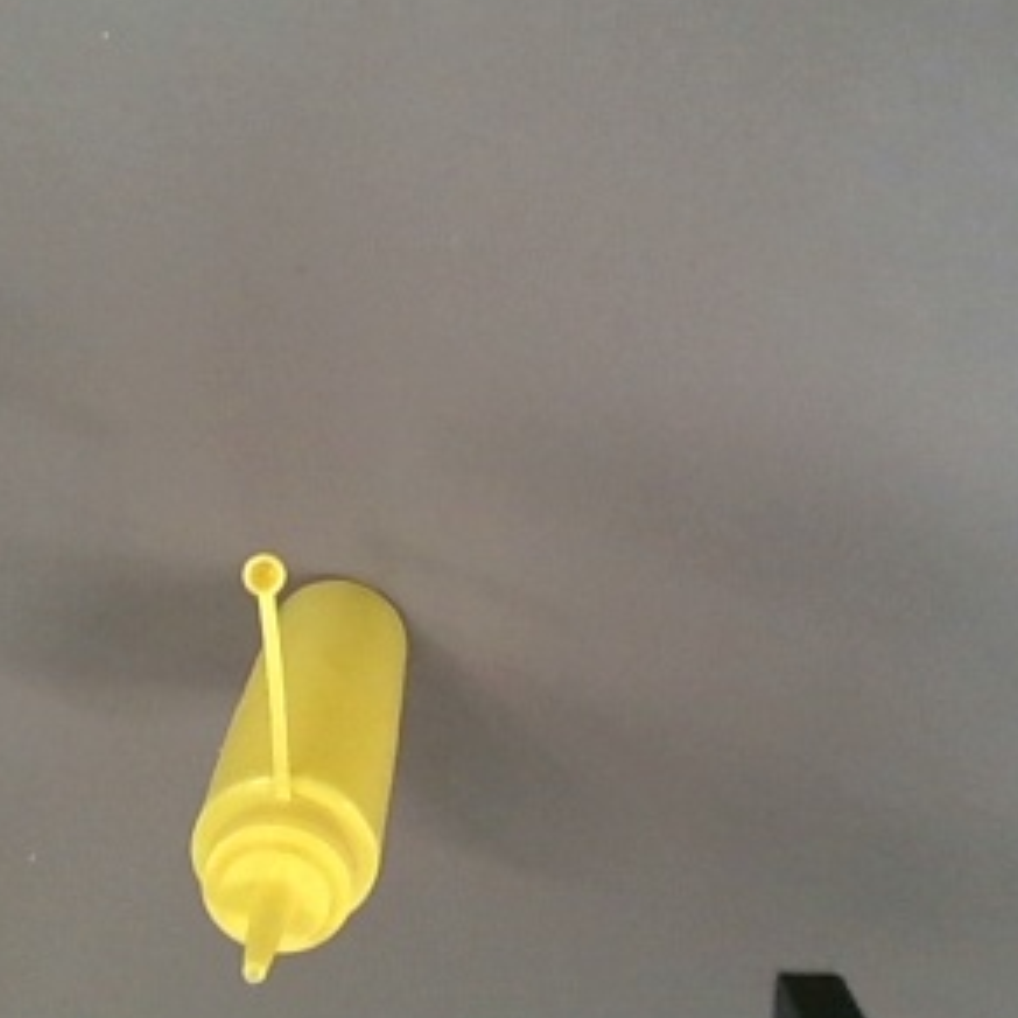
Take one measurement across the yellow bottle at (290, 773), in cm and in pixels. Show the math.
Actual span: about 4.8 cm
Opposite edges: (217, 759), (392, 794)
Span in pixels = sqrt((392 - 217)^2 + (794 - 759)^2) = 178 px
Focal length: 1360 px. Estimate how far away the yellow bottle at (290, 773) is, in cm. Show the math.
Depth = focal length * actual span / span in pixels = 1360 * 4.8 / 178 = 36.7 cm
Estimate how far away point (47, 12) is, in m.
0.406
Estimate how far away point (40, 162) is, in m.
0.421
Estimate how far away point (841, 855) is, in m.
0.500
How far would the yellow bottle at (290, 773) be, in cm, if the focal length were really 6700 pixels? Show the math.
Depth = focal length * actual span / span in pixels = 6700 * 4.8 / 178 = 180.7 cm
